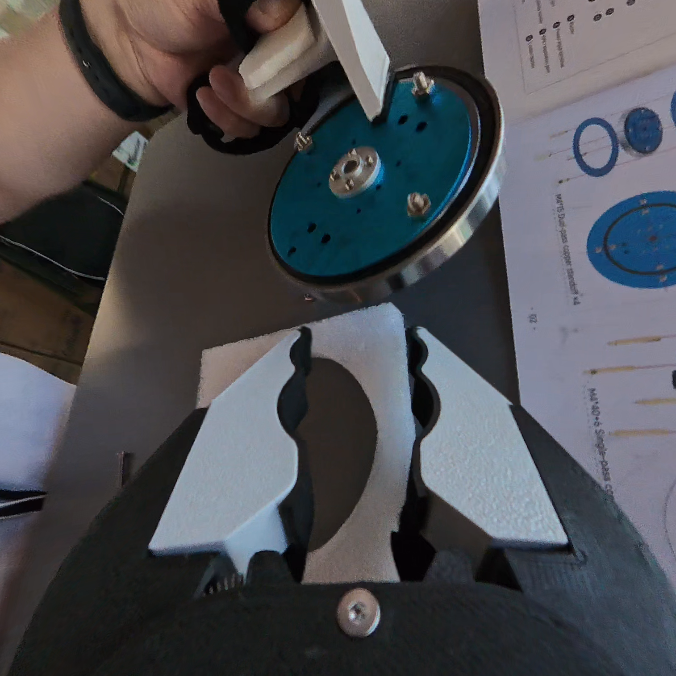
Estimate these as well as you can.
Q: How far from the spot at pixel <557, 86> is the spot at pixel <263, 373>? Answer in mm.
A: roughly 187 mm
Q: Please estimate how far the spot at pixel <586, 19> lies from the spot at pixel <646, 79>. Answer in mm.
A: roughly 42 mm
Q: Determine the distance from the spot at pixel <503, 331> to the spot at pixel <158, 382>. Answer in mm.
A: roughly 216 mm
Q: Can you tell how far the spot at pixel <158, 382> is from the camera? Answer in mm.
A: roughly 247 mm
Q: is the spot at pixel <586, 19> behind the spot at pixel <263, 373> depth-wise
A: yes
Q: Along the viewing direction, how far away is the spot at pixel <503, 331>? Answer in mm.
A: roughly 141 mm
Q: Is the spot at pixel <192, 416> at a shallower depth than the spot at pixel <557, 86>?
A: yes
